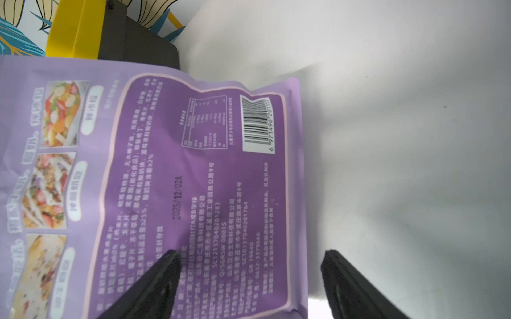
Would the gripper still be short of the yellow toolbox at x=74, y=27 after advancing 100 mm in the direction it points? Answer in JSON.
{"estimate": true}
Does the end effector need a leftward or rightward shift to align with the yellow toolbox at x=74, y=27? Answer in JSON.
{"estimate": "left"}
